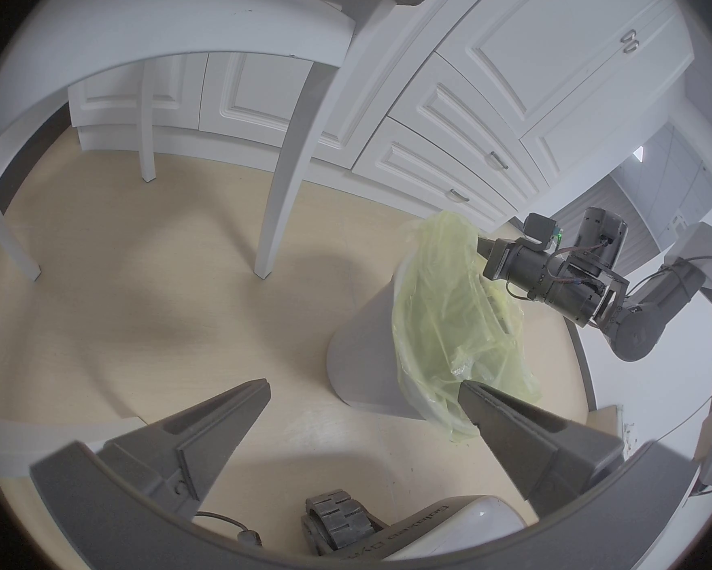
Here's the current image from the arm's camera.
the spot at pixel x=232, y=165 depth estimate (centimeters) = 46
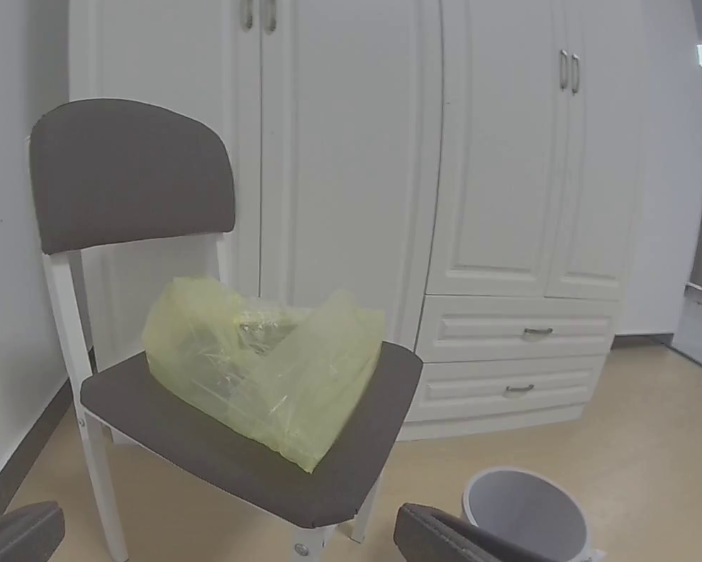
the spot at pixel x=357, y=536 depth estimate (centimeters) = 67
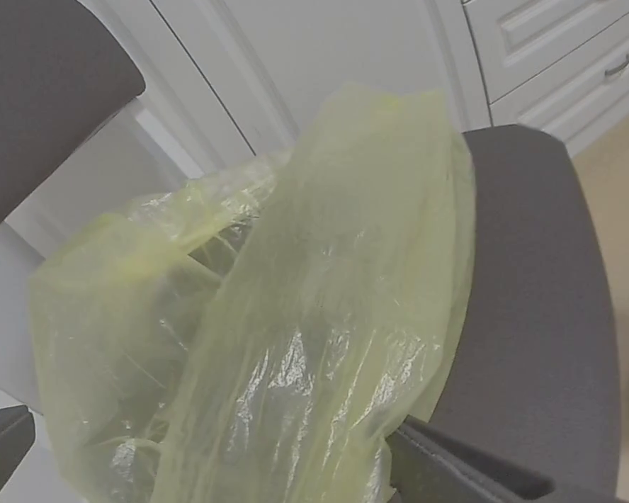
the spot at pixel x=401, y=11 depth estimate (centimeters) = 48
